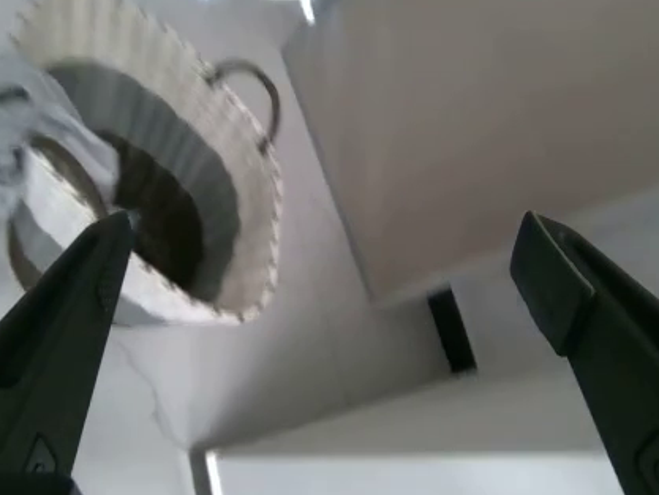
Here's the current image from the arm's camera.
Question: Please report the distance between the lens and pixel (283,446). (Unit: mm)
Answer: ~843 millimetres.

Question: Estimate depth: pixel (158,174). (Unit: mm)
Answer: ~996 millimetres.

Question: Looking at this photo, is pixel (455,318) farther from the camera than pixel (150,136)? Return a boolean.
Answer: True

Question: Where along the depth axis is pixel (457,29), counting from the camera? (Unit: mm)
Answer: ~1140 millimetres.

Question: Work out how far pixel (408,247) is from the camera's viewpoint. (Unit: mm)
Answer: ~1299 millimetres.

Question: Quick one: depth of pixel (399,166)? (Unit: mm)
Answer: ~1283 millimetres.

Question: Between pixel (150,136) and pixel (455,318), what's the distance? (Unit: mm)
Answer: ~953 millimetres.

